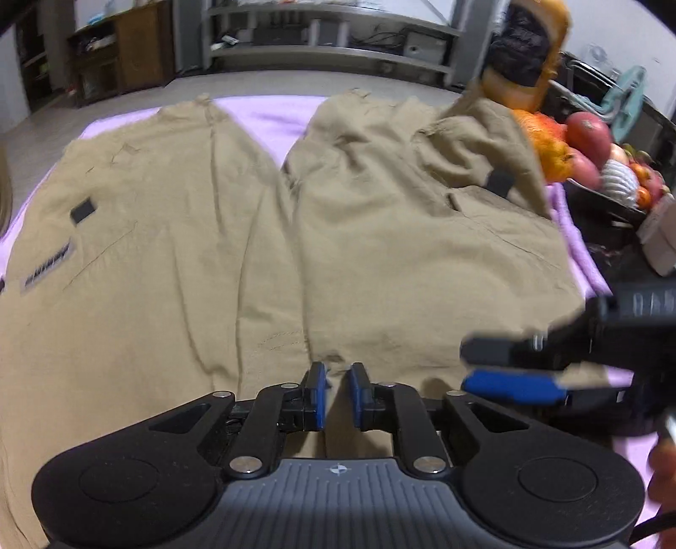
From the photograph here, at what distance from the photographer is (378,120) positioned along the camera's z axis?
1.180ft

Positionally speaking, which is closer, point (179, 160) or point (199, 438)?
point (199, 438)

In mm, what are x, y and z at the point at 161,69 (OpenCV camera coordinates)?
(-1175, -1509, 1399)

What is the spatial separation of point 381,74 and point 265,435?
243.7 cm

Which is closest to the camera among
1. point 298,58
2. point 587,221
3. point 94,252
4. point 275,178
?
point 94,252

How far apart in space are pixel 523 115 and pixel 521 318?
0.233 meters

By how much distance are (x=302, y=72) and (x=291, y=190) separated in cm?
201.9

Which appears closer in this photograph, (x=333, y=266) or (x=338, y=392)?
(x=338, y=392)

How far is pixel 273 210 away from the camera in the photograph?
23.3 cm

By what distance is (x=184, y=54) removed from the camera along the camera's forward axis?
1.478 m

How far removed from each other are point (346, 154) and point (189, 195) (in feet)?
0.521

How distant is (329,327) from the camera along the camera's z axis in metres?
0.180

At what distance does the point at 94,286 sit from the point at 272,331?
0.460 ft

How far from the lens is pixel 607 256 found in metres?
0.283

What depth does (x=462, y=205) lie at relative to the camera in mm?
267

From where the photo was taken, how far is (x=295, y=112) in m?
0.351

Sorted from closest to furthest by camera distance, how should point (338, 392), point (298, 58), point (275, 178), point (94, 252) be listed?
point (338, 392), point (94, 252), point (275, 178), point (298, 58)

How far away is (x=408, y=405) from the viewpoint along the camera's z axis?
0.286ft

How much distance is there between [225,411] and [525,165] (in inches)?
12.75

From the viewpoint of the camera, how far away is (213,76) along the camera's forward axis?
5.192 feet

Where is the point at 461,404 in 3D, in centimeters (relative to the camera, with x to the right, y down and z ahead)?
(3.6, 3.1, 8.5)

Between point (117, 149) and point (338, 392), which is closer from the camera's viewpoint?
point (338, 392)

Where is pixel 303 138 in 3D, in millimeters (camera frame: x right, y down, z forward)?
(-40, -175, 311)
